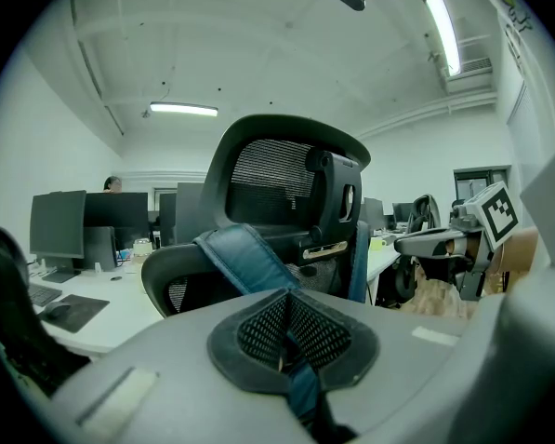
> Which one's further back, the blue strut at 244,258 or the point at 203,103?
the point at 203,103
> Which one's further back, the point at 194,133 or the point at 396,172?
the point at 194,133
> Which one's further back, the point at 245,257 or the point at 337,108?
the point at 337,108
